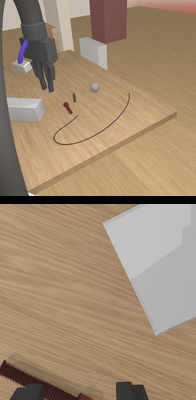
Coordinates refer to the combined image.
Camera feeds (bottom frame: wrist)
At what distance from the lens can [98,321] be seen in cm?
21.7

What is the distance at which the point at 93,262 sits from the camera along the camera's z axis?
0.207 meters

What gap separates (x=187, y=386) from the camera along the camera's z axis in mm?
227

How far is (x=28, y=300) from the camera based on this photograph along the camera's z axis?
214mm

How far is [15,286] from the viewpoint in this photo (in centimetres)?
21.2

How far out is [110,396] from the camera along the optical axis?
0.231 metres

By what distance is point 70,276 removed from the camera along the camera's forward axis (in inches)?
8.26

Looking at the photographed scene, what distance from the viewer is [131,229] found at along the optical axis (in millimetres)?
138

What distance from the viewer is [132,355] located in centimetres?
22.2

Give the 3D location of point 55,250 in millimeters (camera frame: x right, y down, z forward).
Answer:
(-27, -34, 206)
